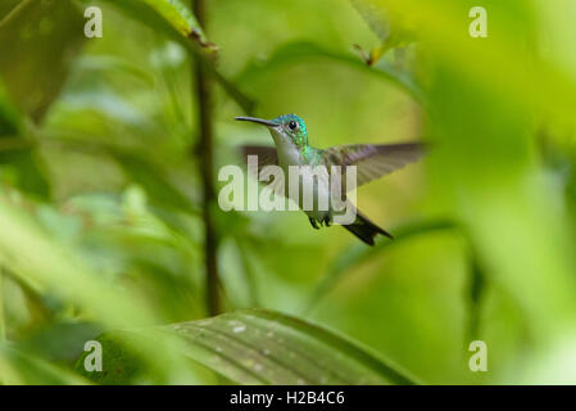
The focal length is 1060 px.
(1) Is the hovering hummingbird at <327, 158> nearer to the camera than the green leaf at <267, 351>, or the other way round?
Solution: The green leaf.
